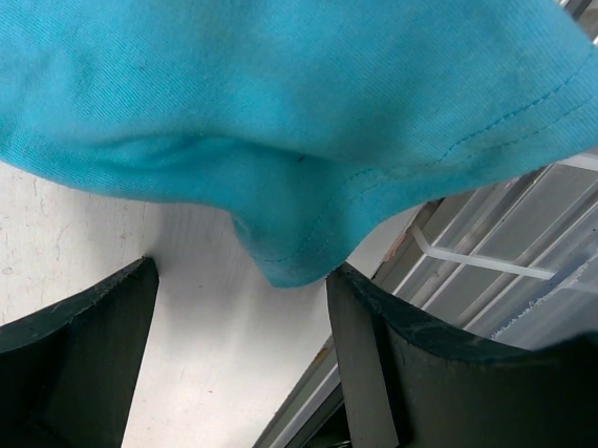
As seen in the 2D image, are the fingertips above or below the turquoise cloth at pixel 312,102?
In the 2D image, the fingertips are below the turquoise cloth at pixel 312,102.
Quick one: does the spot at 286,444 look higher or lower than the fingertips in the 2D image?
In the 2D image, the spot at 286,444 appears lower than the fingertips.
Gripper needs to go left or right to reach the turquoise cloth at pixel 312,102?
I'm going with right.
